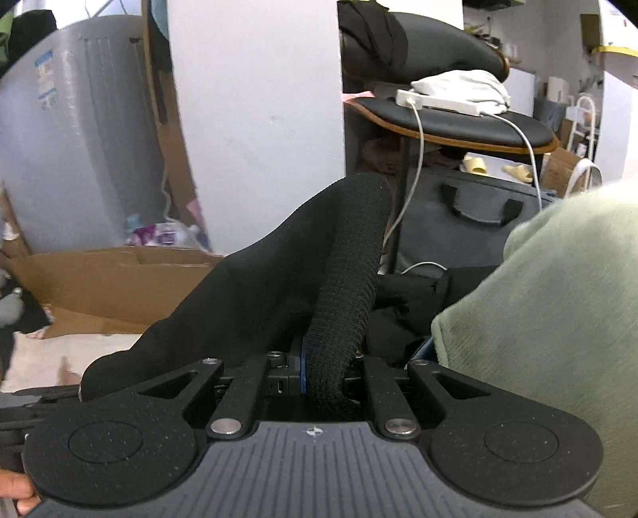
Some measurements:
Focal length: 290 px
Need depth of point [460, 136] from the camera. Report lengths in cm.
About 45.6cm
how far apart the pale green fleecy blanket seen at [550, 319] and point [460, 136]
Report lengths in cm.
About 46.9cm
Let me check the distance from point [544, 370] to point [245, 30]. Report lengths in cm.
About 43.6cm
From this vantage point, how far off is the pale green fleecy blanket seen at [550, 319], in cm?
About 10.4cm
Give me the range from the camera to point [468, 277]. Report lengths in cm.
About 50.3cm
